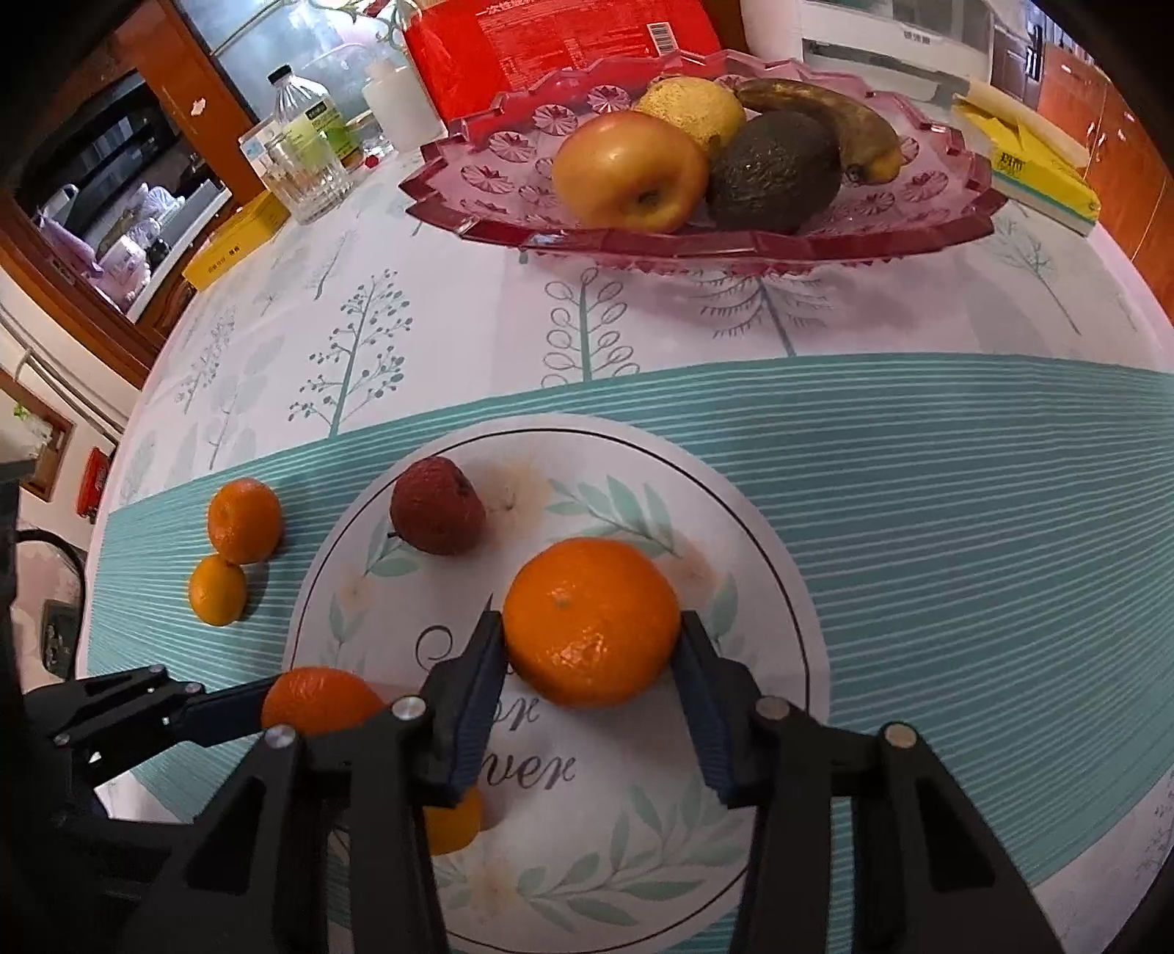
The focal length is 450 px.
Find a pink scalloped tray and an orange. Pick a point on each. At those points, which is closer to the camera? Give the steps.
Pink scalloped tray: at (483, 183), depth ≈ 17.7 cm
Orange: at (588, 614), depth ≈ 9.7 cm
Compare the depths: 9.7 < 17.7
Closer: orange
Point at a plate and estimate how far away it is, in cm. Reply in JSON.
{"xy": [605, 846], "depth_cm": 10.7}
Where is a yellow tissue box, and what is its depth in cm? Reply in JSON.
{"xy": [263, 216], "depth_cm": 35.5}
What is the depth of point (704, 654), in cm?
9.6
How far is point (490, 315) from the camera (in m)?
0.198
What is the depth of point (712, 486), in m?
0.143
